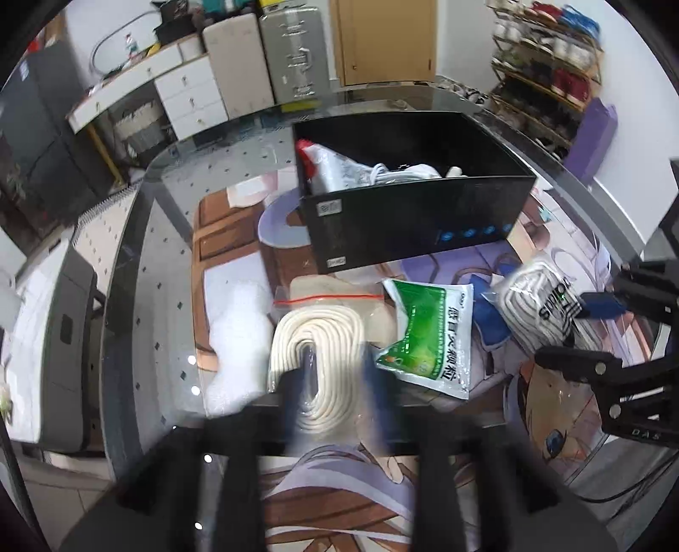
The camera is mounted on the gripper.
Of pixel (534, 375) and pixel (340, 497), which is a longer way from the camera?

pixel (534, 375)

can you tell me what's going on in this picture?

a robot's grippers are over a glass table with an open black box and several packets on it, and one gripper is by a bag of white cord-like stuff on the right.

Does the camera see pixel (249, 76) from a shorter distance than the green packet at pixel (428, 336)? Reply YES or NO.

NO

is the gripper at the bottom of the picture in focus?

no, the dark gripper along the bottom edge is quite blurry.

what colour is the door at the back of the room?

light brown

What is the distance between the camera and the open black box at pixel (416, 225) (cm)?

16.7

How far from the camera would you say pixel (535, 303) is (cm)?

11.9

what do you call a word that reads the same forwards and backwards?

a palindrome

